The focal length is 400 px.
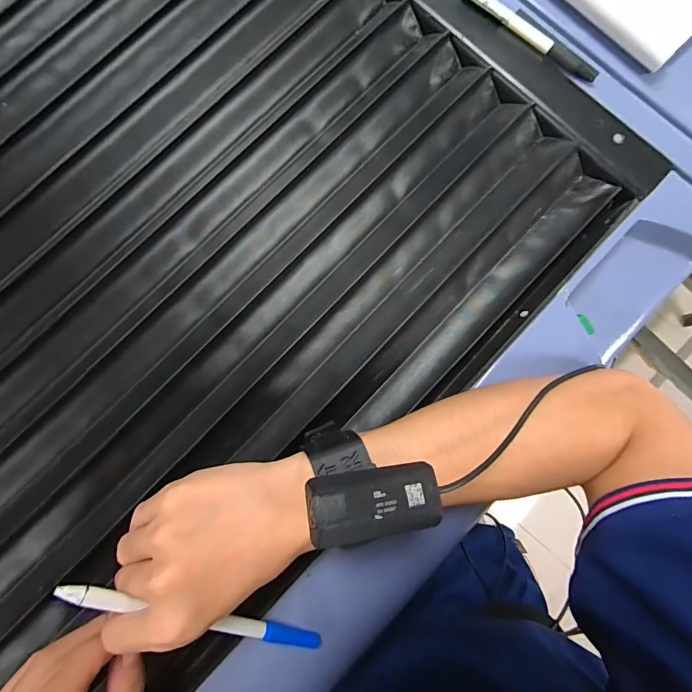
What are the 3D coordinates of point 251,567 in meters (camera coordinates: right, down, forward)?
(-0.051, 0.119, 0.213)

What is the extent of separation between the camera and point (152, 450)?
1.031 feet

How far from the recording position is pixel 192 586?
193 millimetres

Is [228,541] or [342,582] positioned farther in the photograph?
[342,582]

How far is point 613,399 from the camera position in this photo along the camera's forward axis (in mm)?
251

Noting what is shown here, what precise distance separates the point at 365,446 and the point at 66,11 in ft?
1.528

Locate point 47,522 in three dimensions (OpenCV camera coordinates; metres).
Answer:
(-0.225, 0.133, 0.299)

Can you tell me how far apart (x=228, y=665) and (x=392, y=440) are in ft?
0.636

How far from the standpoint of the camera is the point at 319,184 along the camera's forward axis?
0.337 metres

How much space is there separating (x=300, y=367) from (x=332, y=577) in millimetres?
155

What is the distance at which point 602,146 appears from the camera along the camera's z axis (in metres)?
0.330

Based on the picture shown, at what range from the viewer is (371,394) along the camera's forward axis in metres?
0.327

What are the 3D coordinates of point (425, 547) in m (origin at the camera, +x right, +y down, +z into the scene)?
(0.060, 0.153, 0.302)

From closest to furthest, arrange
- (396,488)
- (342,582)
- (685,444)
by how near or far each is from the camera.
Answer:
1. (396,488)
2. (685,444)
3. (342,582)

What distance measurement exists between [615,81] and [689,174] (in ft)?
0.325

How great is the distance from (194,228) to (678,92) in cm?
42.2

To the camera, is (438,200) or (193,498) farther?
(438,200)

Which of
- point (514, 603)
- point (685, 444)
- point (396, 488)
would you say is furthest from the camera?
point (514, 603)

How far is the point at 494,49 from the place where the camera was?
13.41 inches

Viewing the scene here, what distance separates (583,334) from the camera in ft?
1.048

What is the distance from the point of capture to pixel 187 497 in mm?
218

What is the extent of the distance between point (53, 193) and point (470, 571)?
559mm

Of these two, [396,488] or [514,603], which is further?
[514,603]
